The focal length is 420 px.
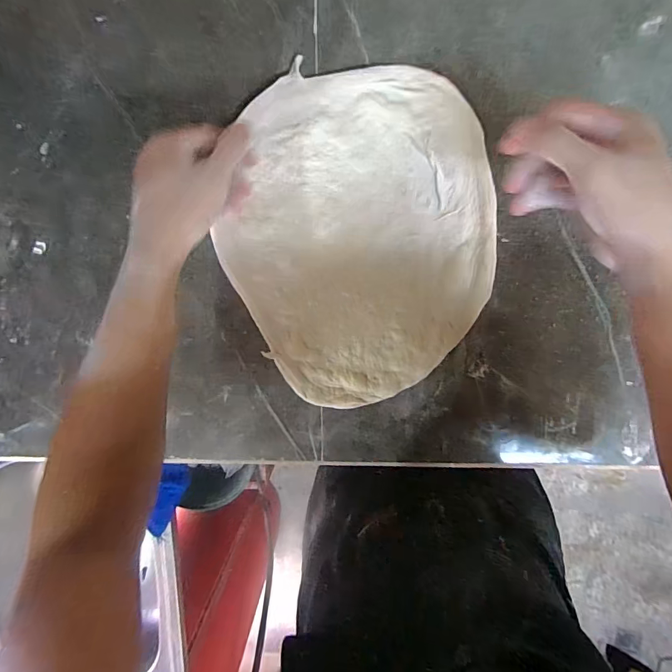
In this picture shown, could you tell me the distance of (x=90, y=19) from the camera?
17.66 inches

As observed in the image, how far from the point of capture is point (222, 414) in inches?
20.14

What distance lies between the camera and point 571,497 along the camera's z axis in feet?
4.934

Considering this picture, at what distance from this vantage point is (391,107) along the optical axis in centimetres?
43.3

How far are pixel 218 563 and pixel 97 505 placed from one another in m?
0.799

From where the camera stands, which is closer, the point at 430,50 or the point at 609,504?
the point at 430,50

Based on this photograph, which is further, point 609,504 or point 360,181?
point 609,504

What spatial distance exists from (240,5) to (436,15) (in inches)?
7.89

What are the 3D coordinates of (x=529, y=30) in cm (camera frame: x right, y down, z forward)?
(19.1, -30.3, 41.9)

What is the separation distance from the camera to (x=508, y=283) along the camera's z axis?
461mm

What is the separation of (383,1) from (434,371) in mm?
386

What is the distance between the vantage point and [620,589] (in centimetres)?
148.2

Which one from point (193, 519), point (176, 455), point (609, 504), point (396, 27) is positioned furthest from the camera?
point (609, 504)

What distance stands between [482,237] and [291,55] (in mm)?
274

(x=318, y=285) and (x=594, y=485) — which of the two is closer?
(x=318, y=285)

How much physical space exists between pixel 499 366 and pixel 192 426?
0.372 m

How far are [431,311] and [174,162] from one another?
0.947 ft

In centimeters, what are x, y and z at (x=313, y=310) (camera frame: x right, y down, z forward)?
(-2.5, -2.9, 47.8)

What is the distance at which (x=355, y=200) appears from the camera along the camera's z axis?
0.451 m

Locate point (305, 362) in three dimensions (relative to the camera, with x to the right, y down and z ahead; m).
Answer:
(-0.035, 0.030, 0.481)

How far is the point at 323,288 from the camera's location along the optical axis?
0.474m

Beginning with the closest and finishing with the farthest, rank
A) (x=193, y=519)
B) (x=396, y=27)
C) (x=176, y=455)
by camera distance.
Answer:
1. (x=396, y=27)
2. (x=176, y=455)
3. (x=193, y=519)

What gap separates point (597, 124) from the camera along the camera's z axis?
28.9 centimetres
